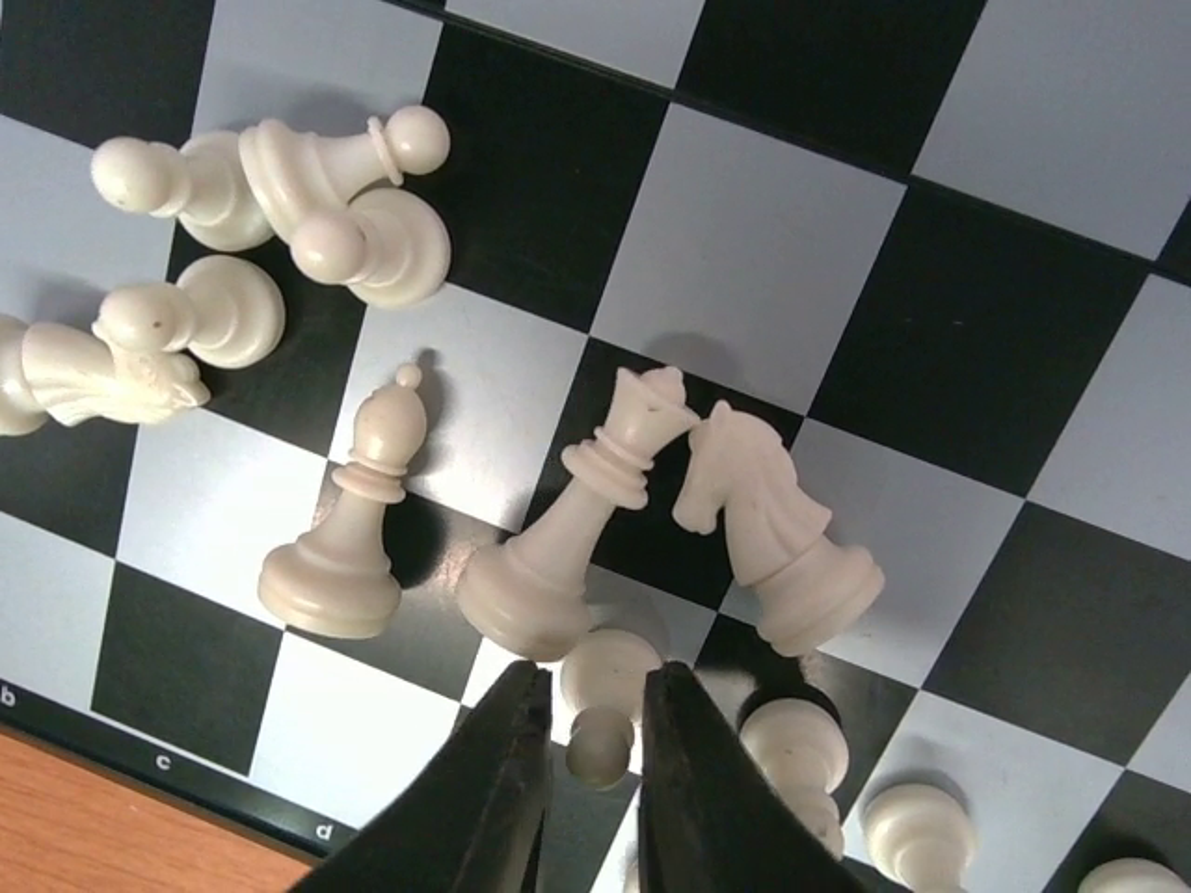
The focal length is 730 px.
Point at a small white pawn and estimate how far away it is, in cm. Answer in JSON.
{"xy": [920, 836], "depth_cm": 10.4}
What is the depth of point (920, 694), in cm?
10.6
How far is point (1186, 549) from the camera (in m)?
0.096
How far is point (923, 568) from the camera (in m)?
0.102
